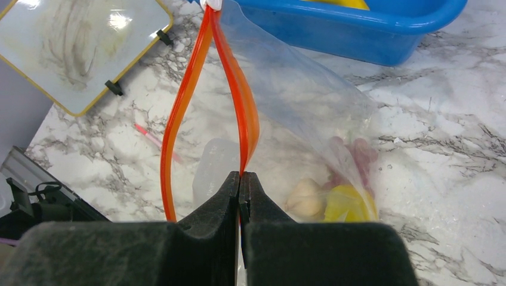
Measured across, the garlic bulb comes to 5 cm.
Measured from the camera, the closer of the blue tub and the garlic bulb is the blue tub.
